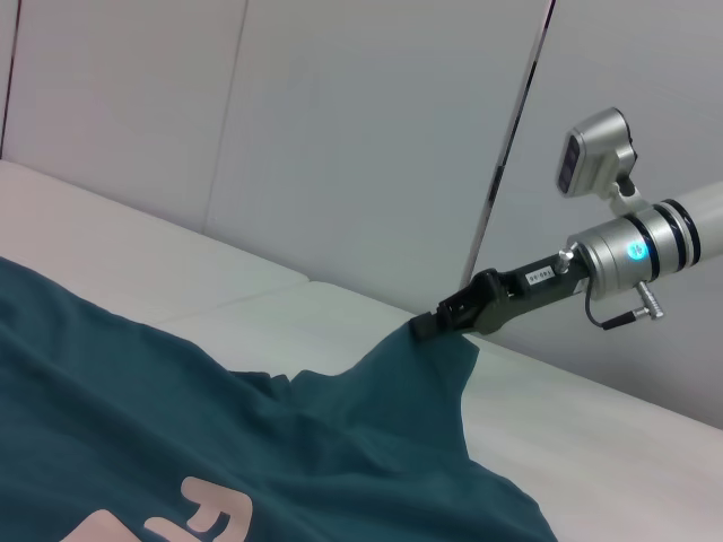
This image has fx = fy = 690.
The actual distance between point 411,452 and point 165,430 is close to 16.7 cm.
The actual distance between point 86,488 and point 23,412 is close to 9.0 cm.
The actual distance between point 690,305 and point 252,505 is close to 58.4 cm.
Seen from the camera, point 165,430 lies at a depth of 40.6 cm.
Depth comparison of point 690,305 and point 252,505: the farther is point 690,305.
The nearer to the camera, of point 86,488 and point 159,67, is point 86,488.
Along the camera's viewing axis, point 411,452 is 47.3 cm out.
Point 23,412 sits 41.9 cm from the camera.
